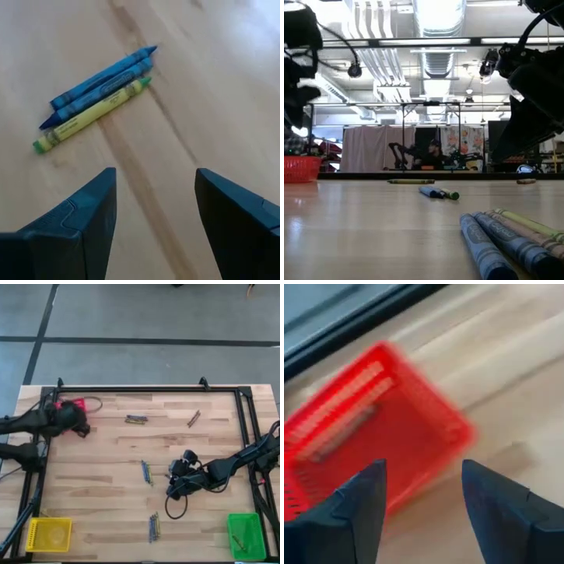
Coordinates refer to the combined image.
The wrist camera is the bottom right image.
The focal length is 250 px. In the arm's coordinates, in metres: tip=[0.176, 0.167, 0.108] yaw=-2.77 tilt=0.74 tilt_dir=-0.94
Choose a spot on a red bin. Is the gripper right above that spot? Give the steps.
Red bin: pixel (361, 428)
Going straight down, the gripper lands at: (445, 495)
Error right in the image ≈ -0.078 m
Error up in the image ≈ 0.066 m
Image right, in the arm's axes = (cos(yaw), sin(yaw)) = (cos(-2.77), sin(-2.77)) = (-0.932, -0.363)
Image up, in the arm's axes = (-sin(yaw), cos(yaw)) = (0.363, -0.932)
Move = error right × image right + error up × image up = -0.078 × (-0.932, -0.363) + 0.066 × (0.363, -0.932) = (0.097, -0.033) m
Goal = tip + move = (0.176, 0.167) + (0.097, -0.033) = (0.273, 0.134) m
Length of the move = √(0.097² + (-0.033)²) = 0.102 m
Lined up (within 0.02 m)? 0.102 ≥ 0.02, so no
